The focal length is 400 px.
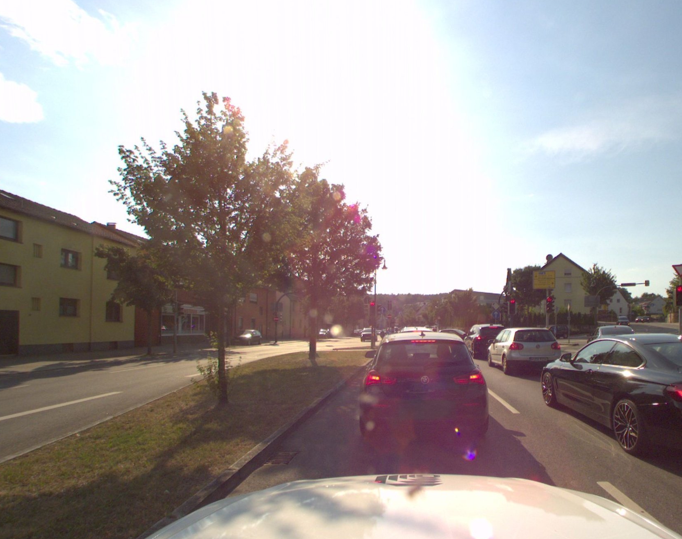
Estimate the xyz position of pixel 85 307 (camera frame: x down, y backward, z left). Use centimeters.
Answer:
(242, -2650, 1496)

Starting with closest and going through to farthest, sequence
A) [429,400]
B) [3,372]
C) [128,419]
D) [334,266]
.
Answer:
[429,400]
[128,419]
[334,266]
[3,372]

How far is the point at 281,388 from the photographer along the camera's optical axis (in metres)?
9.18

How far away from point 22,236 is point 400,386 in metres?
24.6

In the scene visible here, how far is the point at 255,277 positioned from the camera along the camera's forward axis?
7.59 meters

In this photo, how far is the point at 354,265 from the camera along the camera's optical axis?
62.8 ft

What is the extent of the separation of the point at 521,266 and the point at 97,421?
53195 millimetres

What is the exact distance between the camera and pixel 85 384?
1245 centimetres

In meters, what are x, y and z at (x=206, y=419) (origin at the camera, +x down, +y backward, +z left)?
(2.27, -6.18, 1.99)

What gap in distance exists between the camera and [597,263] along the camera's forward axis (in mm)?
53650

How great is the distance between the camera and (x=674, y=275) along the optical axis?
64.1 ft

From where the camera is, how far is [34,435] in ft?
20.1

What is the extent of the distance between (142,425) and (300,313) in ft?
203

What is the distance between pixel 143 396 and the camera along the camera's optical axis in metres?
9.47

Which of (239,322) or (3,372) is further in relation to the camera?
(239,322)

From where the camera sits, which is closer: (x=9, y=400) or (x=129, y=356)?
(x=9, y=400)

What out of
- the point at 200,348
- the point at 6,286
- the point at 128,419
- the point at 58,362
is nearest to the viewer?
the point at 128,419

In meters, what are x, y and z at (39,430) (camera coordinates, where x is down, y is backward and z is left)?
(2.44, -6.53, 4.47)

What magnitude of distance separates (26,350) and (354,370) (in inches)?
742

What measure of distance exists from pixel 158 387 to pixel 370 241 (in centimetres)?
1026

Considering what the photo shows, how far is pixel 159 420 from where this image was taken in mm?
6303

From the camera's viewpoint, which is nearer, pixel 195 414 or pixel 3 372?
pixel 195 414

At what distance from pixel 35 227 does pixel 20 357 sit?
21.8 feet
